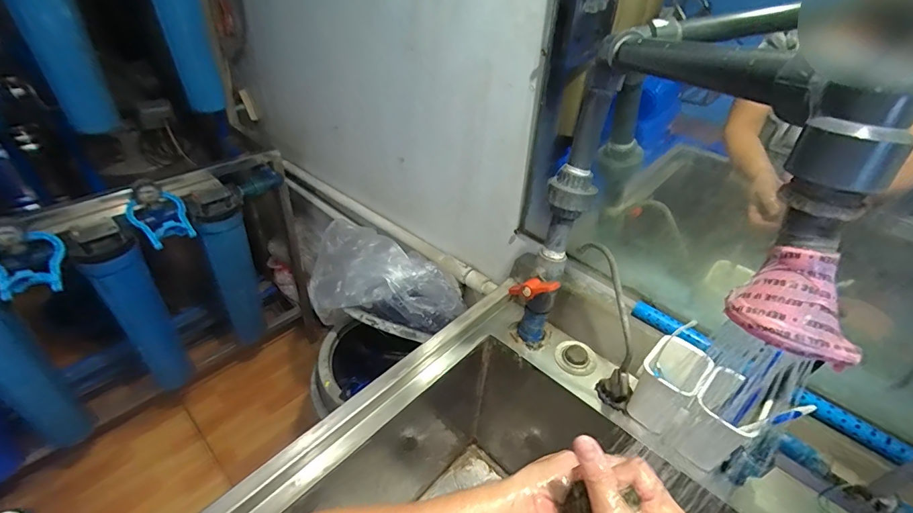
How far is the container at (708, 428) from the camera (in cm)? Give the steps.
Edges: (739, 375), (675, 451)
True span: about 13.2 cm
Apparent span = sqrt((739 - 675)^2 + (451 - 375)^2) = 99 px
Focal length: about 420 px
Depth = focal length * true span / apparent span = 420 * 13.2 / 99 = 56.0 cm
